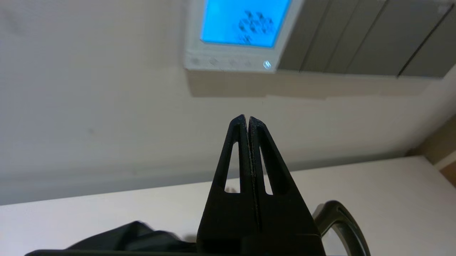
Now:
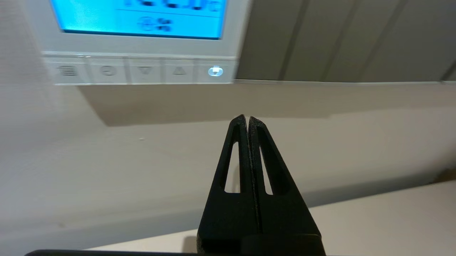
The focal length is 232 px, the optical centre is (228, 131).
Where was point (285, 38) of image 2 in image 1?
[306, 46]
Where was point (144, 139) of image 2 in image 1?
[210, 107]
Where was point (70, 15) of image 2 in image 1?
[206, 32]
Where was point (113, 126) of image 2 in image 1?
[196, 97]
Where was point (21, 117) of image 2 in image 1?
[149, 88]
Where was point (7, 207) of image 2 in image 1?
[114, 153]
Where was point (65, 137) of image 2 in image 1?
[166, 103]
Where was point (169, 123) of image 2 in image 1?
[228, 97]
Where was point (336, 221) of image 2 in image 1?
[330, 178]
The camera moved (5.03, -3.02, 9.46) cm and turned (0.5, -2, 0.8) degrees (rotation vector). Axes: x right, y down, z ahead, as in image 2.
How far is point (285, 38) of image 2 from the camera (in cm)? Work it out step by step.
Same point in image 1: (306, 46)
Lens distortion: small
With the camera's turn undone = (306, 46) rotated by (-0.5, 2, -0.8) degrees = (314, 46)
Disparity in x = 314 - 285 = 29 px
Pixels from centre = 314 - 228 = 86 px
Depth = (focal length * move right - pixels from centre * move ahead) / disparity = (232 * 5.03 - 86 * 9.46) / 29 = (1166.96 - 813.56) / 29 = 353.4 / 29 = 12.2 cm
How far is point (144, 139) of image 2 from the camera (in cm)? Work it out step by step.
Same point in image 1: (210, 107)
Lens distortion: small
With the camera's turn undone = (210, 107) rotated by (-0.5, 2, -0.8) degrees = (218, 109)
Disparity in x = 218 - 144 = 74 px
Pixels from centre = 218 - 228 = -10 px
Depth = (focal length * move right - pixels from centre * move ahead) / disparity = (232 * 5.03 - (-10) * 9.46) / 74 = (1166.96 - (-94.6)) / 74 = 1261.56 / 74 = 17.0 cm
